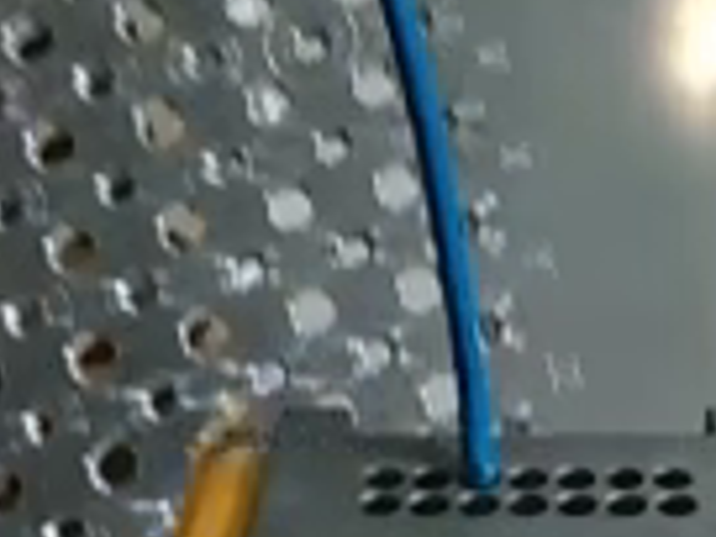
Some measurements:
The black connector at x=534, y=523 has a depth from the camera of 0.112 metres.
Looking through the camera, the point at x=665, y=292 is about 0.290 metres away.
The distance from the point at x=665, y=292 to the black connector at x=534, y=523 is 0.184 metres.
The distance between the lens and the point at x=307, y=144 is 0.293 metres.
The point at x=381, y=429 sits 0.286 metres from the camera.
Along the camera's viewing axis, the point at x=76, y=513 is 0.283 metres out.
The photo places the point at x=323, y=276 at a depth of 0.289 metres.
